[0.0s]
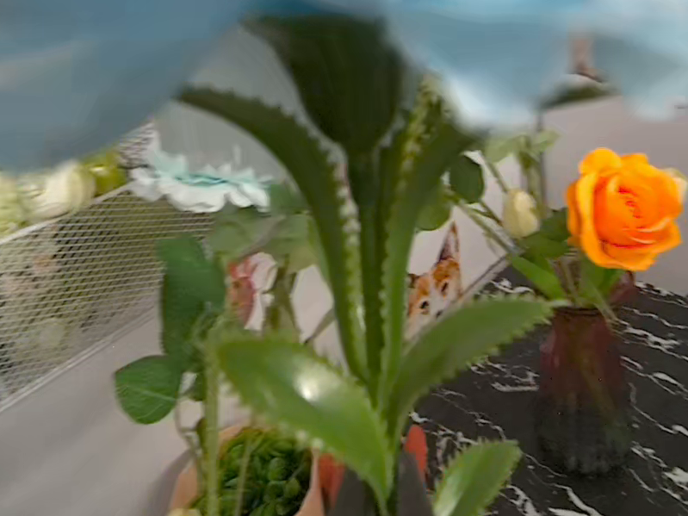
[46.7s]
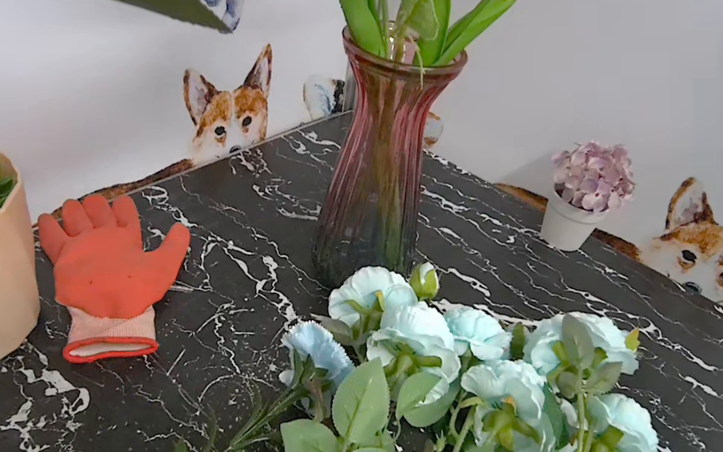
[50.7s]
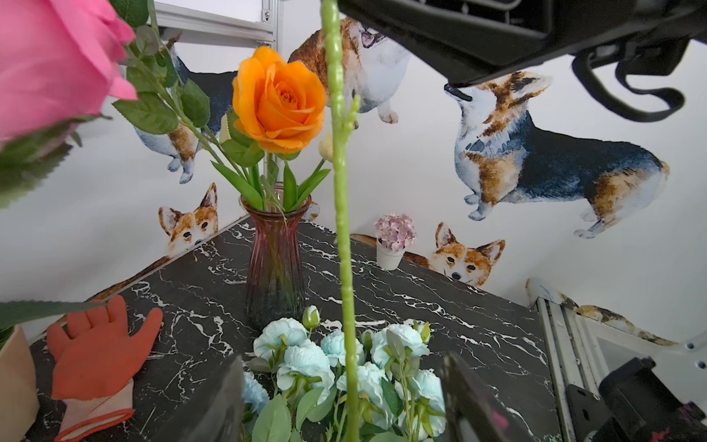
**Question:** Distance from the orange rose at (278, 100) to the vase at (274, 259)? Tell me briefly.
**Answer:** Somewhere around 24.8 cm.

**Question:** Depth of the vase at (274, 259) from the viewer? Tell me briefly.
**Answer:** Depth: 40.2 cm.

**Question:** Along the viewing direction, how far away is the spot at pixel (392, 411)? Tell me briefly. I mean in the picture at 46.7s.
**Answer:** Estimated at 38.9 cm.

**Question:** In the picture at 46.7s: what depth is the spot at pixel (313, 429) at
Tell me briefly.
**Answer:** I'd say 31.0 cm.

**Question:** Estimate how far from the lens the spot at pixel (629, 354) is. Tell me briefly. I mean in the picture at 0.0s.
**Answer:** I'd say 74.7 cm.

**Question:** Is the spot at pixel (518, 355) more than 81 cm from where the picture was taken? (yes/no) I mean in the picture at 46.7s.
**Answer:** No

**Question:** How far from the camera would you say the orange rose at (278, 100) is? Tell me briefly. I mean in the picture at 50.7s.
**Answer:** The orange rose at (278, 100) sits about 20.3 cm away.

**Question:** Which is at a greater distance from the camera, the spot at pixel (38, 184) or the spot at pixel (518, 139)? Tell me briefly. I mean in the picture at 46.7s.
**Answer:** The spot at pixel (518, 139) is the farther one.

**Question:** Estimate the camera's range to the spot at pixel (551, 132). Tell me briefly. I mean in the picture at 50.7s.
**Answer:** The camera is 51.5 cm from the spot at pixel (551, 132).

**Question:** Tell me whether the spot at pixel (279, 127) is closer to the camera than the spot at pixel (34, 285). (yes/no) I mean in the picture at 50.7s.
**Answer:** Yes

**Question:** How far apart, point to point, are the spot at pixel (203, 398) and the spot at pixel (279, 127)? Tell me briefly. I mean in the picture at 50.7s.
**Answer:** It comes to 18.0 cm.

